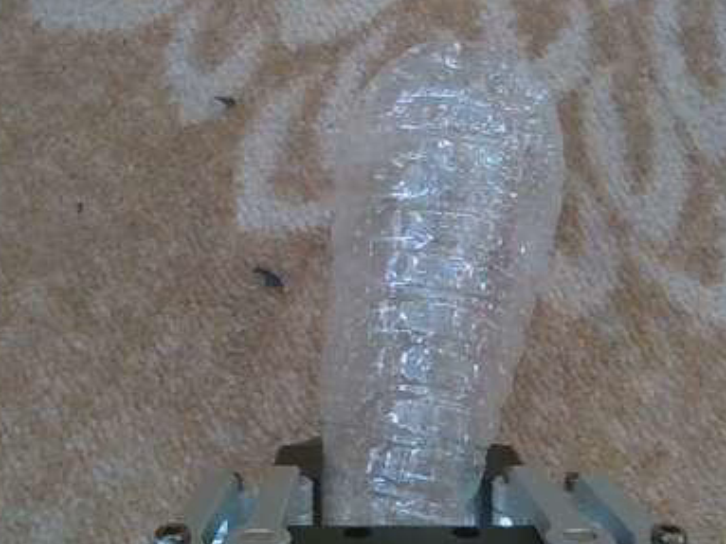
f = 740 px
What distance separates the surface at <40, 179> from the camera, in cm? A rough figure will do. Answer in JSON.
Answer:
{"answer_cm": 23}
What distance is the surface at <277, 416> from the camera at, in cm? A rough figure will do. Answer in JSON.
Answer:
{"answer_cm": 21}
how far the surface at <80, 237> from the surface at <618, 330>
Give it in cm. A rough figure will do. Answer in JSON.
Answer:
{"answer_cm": 16}
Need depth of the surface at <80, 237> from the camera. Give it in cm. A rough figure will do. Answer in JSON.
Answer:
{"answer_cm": 22}
